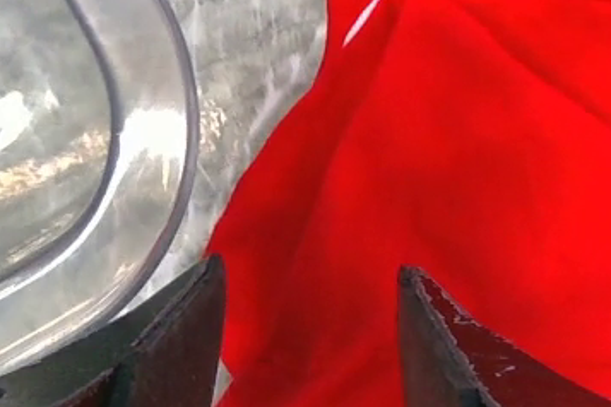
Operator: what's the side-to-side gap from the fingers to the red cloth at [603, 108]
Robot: My estimate is 3.2 inches to the right.
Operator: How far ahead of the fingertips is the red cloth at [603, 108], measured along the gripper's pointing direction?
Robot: Roughly 2.4 inches.
